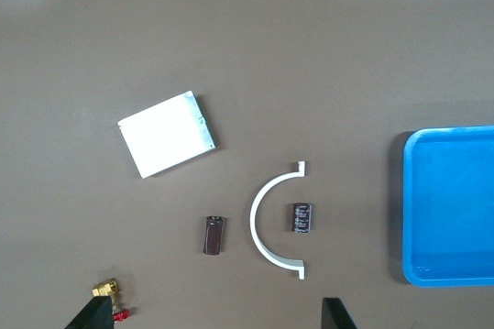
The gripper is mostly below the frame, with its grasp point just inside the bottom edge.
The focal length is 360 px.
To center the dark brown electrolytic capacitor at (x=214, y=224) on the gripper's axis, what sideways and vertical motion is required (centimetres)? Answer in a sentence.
To center the dark brown electrolytic capacitor at (x=214, y=224) on the tool axis, the gripper moves 3.2cm left and 4.6cm down.
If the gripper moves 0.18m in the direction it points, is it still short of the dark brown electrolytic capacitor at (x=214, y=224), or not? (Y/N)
Y
